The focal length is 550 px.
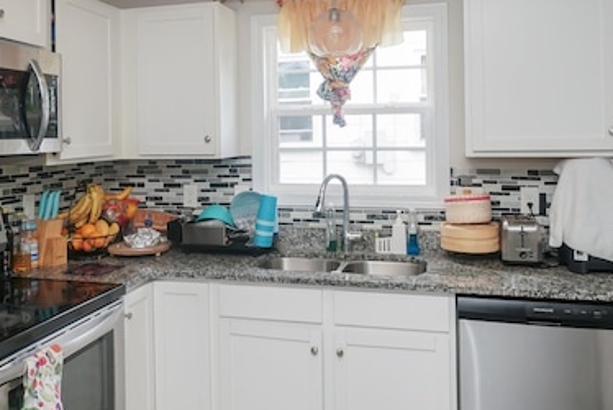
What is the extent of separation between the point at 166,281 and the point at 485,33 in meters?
1.77

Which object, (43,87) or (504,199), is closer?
(43,87)

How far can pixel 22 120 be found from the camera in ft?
6.77

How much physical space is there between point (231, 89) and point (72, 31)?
0.84 meters

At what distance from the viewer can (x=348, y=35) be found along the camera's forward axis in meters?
2.34

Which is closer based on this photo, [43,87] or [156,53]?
[43,87]

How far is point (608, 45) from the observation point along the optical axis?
2.27 metres

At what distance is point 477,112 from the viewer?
7.97ft

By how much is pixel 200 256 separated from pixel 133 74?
1.01m

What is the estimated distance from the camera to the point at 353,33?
234cm

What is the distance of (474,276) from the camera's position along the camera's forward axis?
2.27m

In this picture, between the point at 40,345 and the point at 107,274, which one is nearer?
the point at 40,345

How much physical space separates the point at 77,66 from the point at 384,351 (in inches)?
71.7

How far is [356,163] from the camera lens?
2.93 meters

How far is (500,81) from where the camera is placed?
2.39 m

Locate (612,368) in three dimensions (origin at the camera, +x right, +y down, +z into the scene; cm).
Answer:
(108, 57, 207)

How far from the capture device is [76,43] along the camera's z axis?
2405mm

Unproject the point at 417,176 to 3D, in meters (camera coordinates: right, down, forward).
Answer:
(0.57, -0.16, 2.86)

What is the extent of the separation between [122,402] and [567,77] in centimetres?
225

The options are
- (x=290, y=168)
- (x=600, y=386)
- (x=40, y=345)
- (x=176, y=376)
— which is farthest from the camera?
(x=290, y=168)

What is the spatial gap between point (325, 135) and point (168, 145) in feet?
2.74

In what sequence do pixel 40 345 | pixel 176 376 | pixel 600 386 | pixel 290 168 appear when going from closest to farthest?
pixel 40 345 < pixel 600 386 < pixel 176 376 < pixel 290 168

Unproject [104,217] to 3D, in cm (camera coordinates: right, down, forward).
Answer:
(-105, 6, 283)
